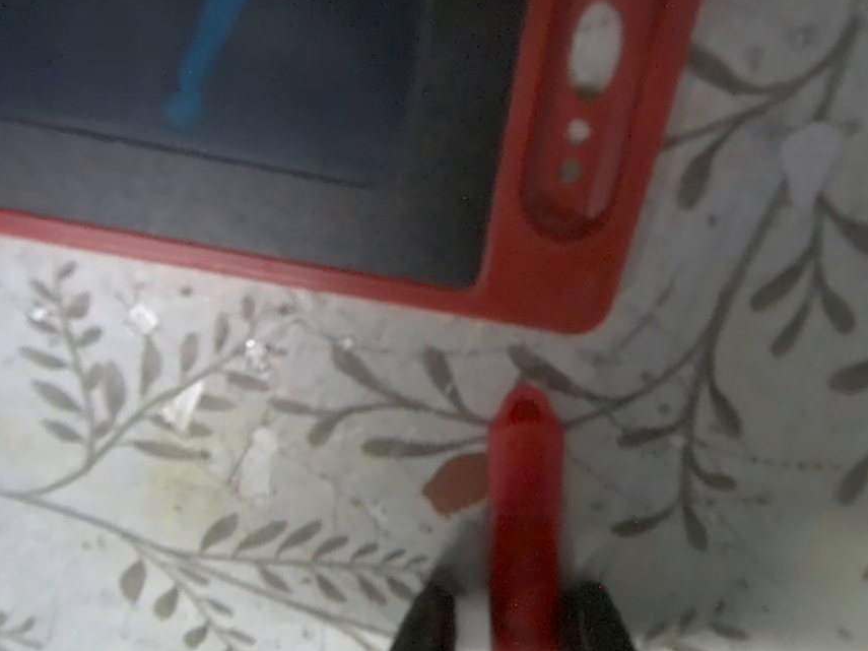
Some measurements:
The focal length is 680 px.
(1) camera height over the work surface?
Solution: 0.071m
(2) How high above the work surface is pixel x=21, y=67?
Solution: 0.000m
